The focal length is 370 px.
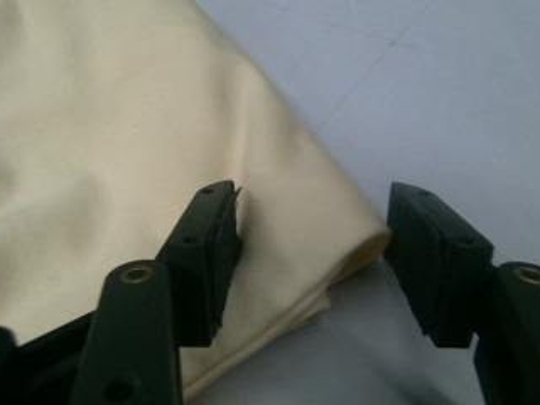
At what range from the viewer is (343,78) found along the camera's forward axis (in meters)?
0.152

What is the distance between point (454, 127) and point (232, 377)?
0.110 meters

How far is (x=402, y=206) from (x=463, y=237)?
0.72 inches

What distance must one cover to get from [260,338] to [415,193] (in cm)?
5.0

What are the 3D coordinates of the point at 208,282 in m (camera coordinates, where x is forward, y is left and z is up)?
(0.073, 0.012, -0.016)

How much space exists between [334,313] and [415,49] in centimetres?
11.7

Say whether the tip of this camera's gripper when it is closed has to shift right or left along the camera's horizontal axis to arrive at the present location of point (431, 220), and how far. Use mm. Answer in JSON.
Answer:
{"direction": "right", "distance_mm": 21}

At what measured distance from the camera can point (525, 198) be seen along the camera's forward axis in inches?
4.33

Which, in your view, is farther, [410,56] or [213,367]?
[410,56]

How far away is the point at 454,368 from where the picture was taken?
0.297 ft

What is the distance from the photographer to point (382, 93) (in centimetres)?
14.4

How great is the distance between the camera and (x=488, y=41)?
14.8 centimetres

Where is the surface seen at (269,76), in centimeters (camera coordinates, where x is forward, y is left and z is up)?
(16.1, 0.0, 5.5)

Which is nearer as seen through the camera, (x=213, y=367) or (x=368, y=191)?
(x=213, y=367)

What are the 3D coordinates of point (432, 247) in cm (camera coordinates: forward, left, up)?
(7.2, -3.2, -0.9)

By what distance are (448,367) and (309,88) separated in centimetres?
11.2

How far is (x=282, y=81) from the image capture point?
0.518ft

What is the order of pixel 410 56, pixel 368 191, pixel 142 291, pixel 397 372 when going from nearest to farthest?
pixel 142 291
pixel 397 372
pixel 368 191
pixel 410 56

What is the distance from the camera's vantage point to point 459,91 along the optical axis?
137mm

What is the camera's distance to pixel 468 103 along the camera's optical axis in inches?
5.24

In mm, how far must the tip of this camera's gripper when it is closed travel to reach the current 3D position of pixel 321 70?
79

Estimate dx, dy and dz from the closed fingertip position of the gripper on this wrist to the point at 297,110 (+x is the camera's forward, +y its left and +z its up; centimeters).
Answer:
(3.6, 0.2, 4.3)

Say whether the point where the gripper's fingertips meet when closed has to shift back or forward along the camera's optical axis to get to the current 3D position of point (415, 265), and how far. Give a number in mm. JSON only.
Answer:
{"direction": "back", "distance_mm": 33}

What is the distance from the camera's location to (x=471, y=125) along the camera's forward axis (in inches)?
5.03

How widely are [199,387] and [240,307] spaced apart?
0.065 ft

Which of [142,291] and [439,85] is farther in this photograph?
[439,85]

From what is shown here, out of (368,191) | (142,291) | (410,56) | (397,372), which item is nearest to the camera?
(142,291)
